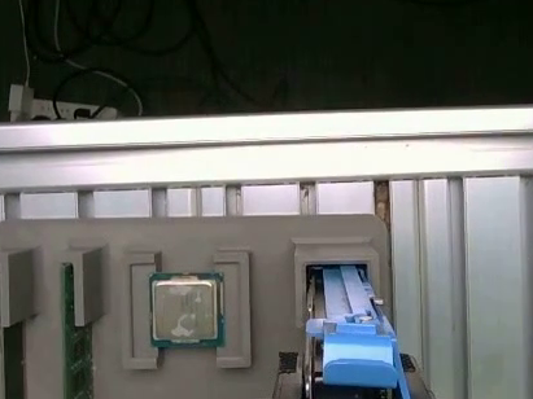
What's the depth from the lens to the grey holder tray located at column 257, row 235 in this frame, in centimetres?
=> 26.8 centimetres.
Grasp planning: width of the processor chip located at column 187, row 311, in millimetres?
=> 36 millimetres.
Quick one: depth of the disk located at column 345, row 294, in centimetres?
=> 19.0 centimetres.
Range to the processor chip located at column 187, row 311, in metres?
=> 0.255 metres.
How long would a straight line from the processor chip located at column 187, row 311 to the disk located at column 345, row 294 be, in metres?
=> 0.103 metres.
